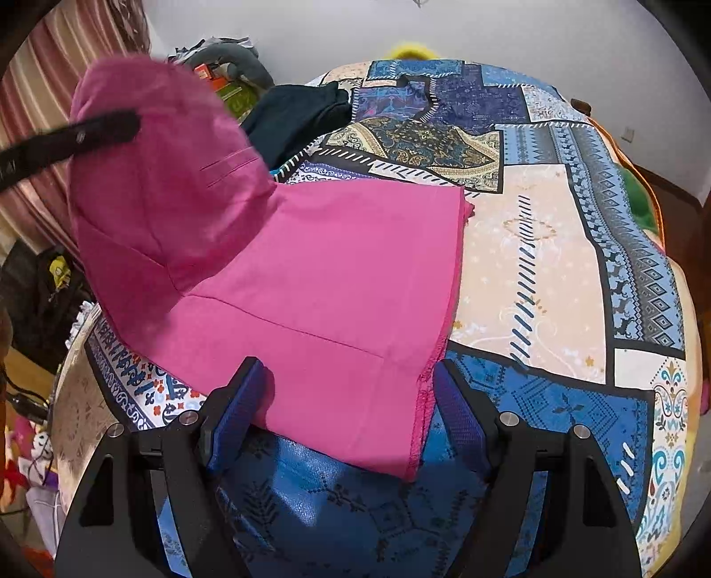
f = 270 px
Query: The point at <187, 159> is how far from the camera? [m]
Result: 0.143
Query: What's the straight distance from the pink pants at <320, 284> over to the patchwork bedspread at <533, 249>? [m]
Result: 0.171
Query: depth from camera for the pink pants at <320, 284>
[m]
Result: 0.146
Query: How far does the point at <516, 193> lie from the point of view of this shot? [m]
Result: 0.257
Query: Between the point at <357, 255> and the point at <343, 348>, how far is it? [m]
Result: 0.062
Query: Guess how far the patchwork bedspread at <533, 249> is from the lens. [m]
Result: 0.183
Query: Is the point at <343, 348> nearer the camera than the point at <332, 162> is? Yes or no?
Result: yes
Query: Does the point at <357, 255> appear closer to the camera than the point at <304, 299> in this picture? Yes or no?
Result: no
